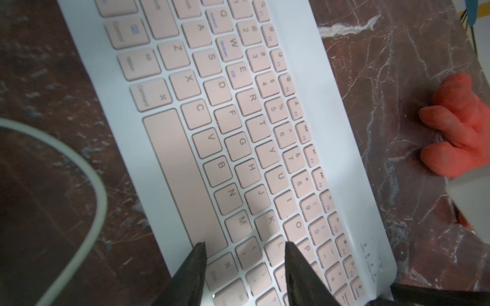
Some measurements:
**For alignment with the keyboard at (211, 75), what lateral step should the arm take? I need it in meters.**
Left 0.020 meters.

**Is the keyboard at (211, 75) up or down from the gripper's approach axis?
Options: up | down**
up

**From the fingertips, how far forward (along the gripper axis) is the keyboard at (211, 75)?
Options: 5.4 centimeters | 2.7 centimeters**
5.4 centimeters

